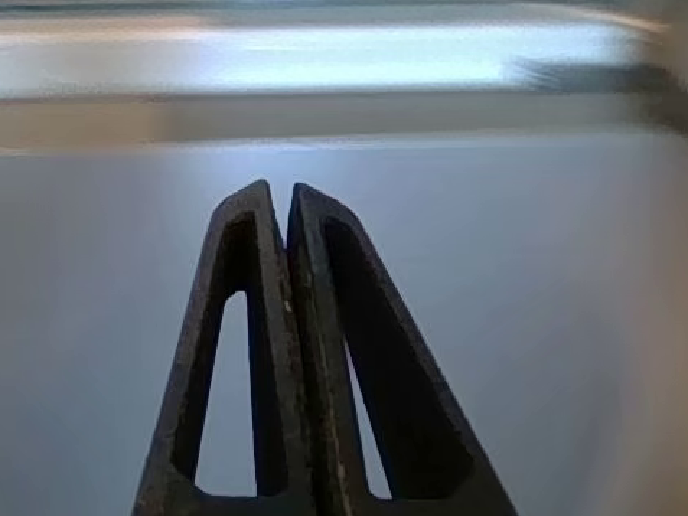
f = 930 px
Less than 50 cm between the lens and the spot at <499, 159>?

No.

